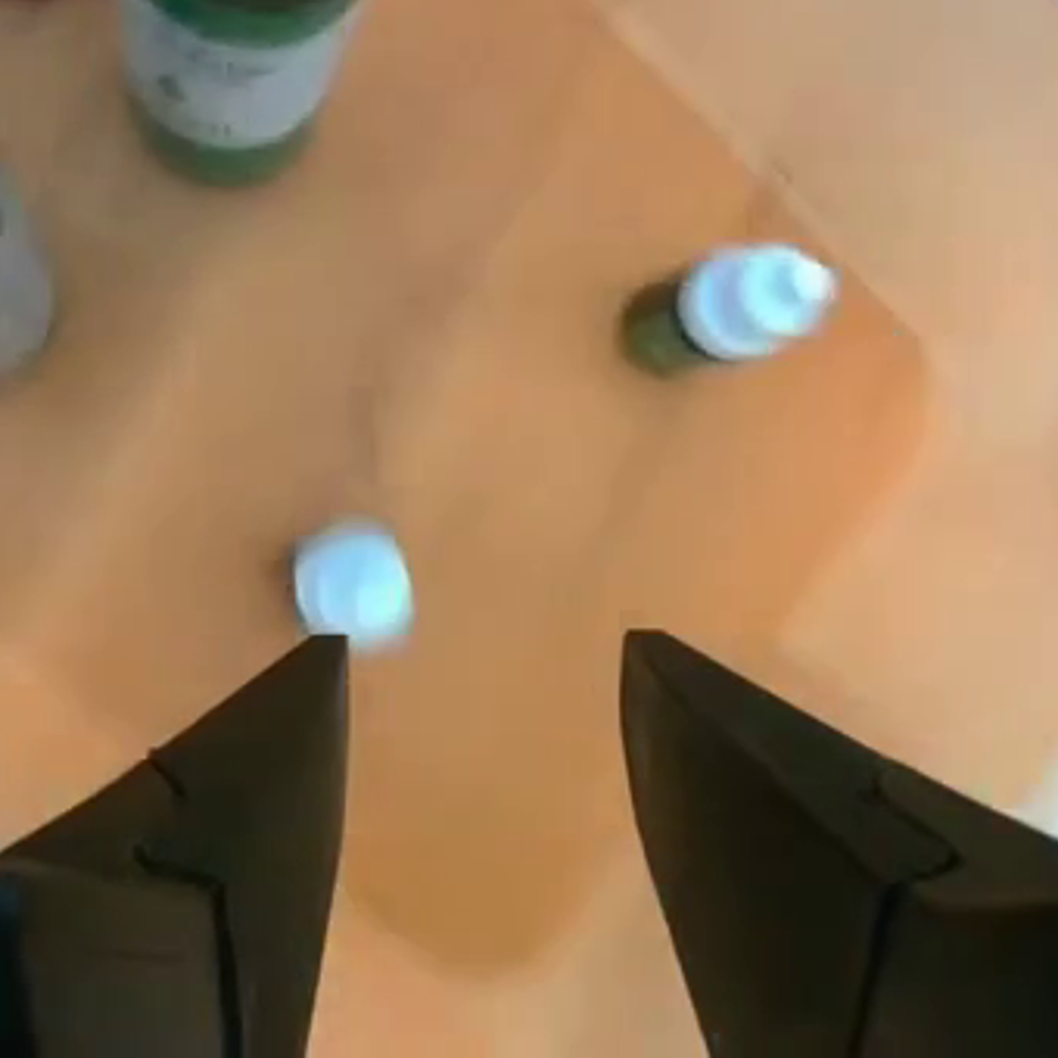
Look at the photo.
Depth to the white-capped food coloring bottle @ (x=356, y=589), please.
Estimated at 17.1 cm.
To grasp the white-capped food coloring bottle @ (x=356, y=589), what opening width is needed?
About 2.0 cm, judging by the image.
